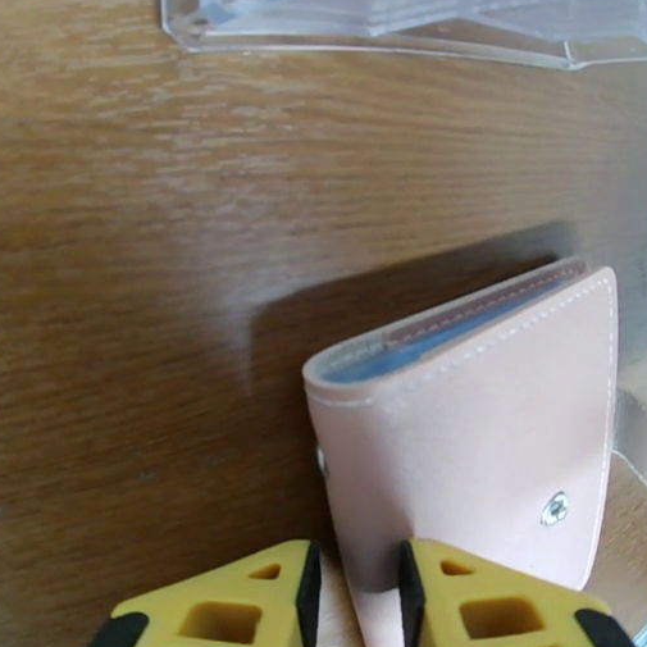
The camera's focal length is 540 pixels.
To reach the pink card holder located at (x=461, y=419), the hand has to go right.
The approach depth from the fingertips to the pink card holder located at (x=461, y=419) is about 1 centimetre.
